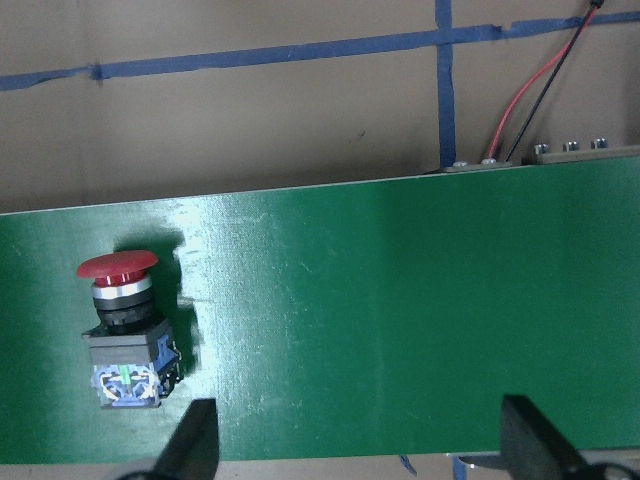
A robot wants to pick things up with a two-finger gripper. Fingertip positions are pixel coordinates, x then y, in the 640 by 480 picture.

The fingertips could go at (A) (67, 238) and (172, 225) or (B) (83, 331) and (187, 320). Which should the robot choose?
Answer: B

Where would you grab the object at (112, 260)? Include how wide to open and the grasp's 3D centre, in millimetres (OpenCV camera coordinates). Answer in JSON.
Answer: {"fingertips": [[72, 331], [207, 371]], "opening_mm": 81, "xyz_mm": [-102, 62, 259]}

